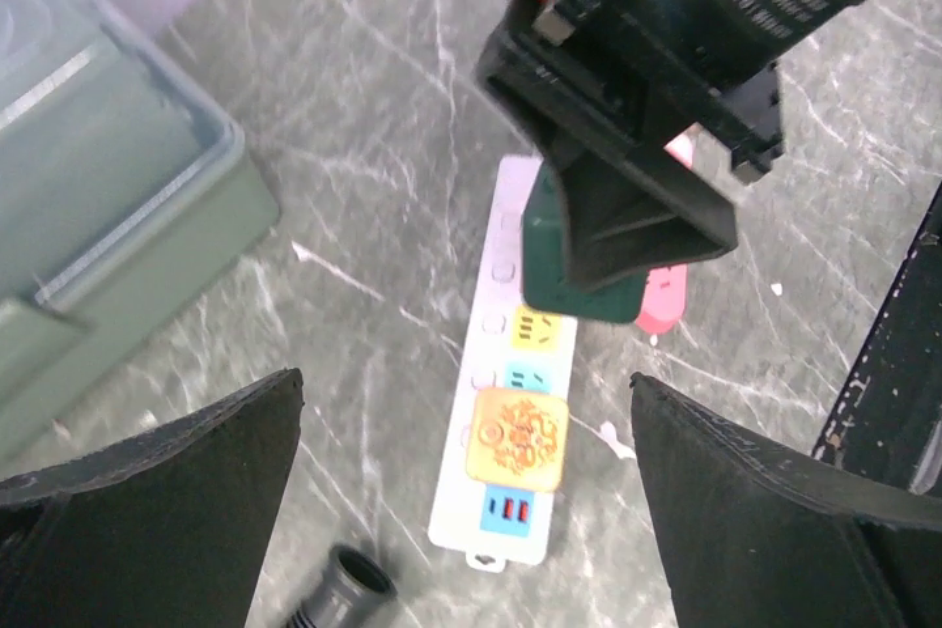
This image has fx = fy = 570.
To move the pink plug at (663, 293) onto the spot of the white power strip by the shortest path, which way does it go in the image, right or left?
=> left
If one arm comes in from the left edge of the photo and another from the right, which arm is nearer to the pink plug, right or left?
=> right
